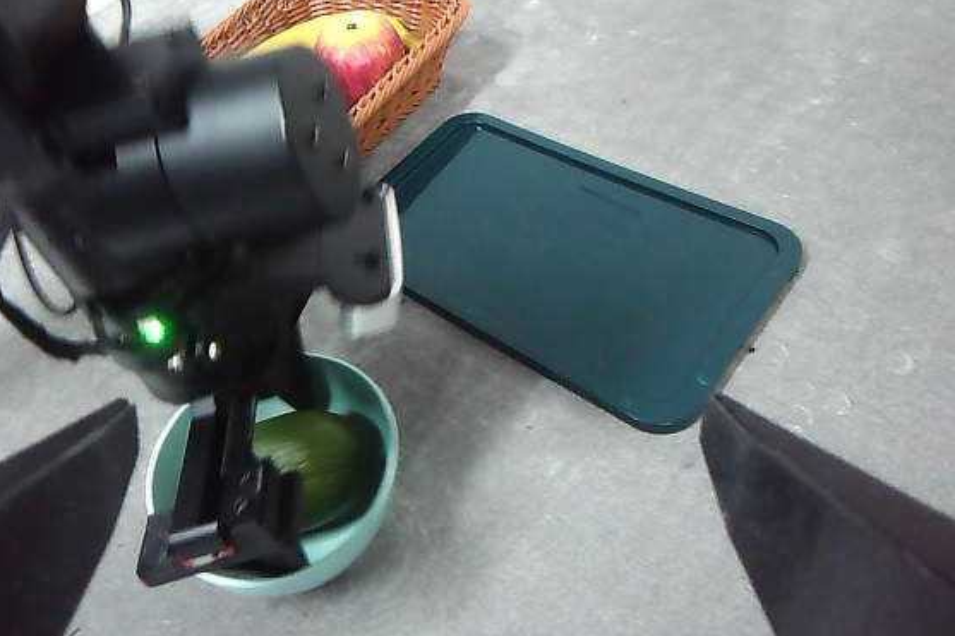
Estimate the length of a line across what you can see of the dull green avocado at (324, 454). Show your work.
Physical span ≈ 5.3 cm
Edge pixels: (299, 410), (354, 507)
Apparent span = √((354 − 299)² + (507 − 410)²) = 112 px
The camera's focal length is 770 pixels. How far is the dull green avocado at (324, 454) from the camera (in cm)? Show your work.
Depth = focal length × physical span / apparent span = 770 × 5.3 / 112 = 36.4 cm
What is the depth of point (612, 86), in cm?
59.6
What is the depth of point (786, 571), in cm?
9.9
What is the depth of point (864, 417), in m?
0.385
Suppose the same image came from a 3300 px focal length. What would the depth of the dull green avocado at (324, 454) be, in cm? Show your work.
Depth = focal length × physical span / apparent span = 3300 × 5.3 / 112 = 156.2 cm
